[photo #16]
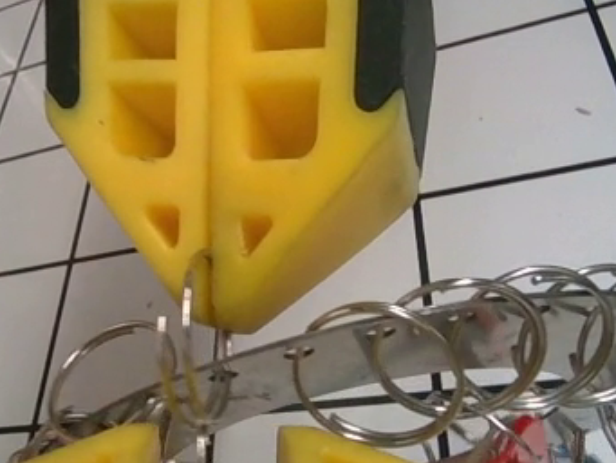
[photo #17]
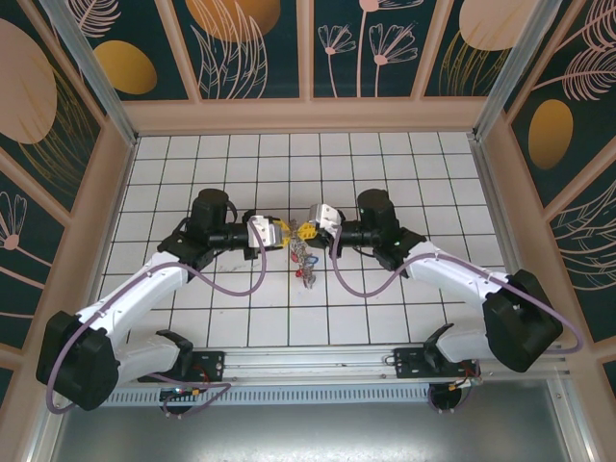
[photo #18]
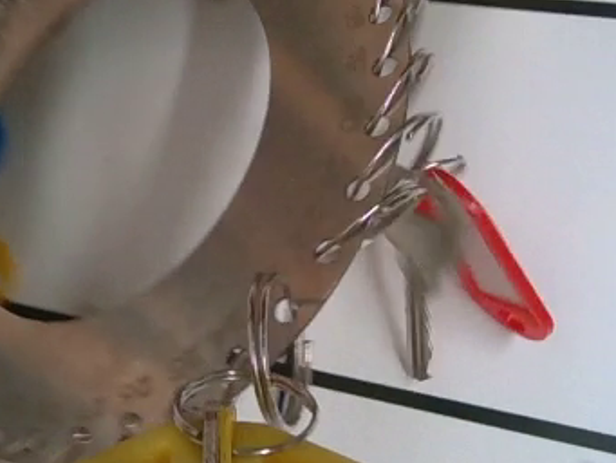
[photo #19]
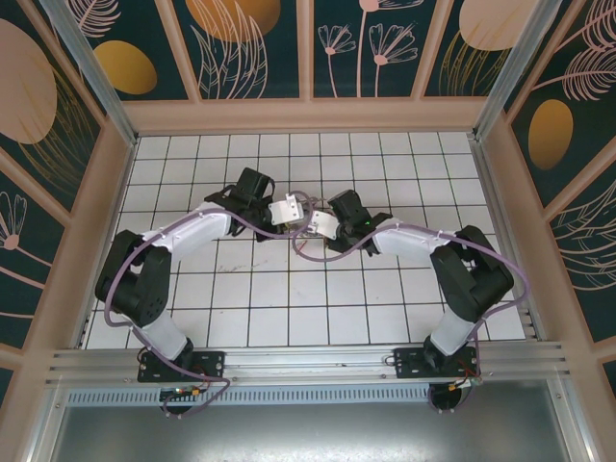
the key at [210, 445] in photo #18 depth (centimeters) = 8.3
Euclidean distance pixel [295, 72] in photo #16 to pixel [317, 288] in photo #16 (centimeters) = 25.8
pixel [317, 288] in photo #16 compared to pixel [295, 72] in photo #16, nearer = pixel [295, 72] in photo #16
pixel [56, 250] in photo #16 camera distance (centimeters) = 41.6
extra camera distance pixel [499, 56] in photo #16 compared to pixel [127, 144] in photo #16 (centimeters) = 29.0
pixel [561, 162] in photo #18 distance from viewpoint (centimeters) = 17.7
